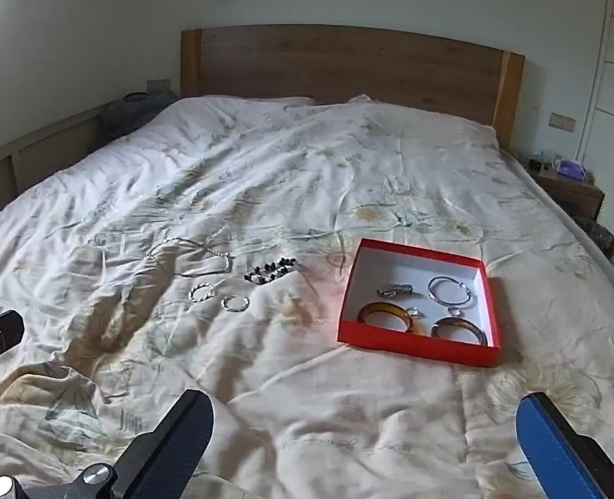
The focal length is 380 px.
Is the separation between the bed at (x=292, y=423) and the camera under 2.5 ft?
Yes.

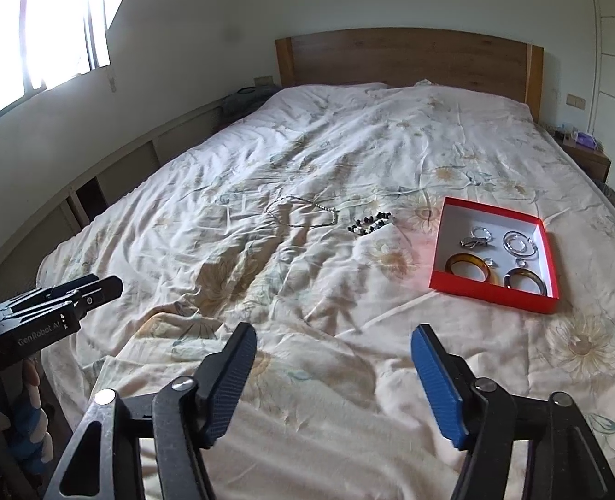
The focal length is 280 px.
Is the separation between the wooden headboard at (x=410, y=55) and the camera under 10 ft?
Yes.

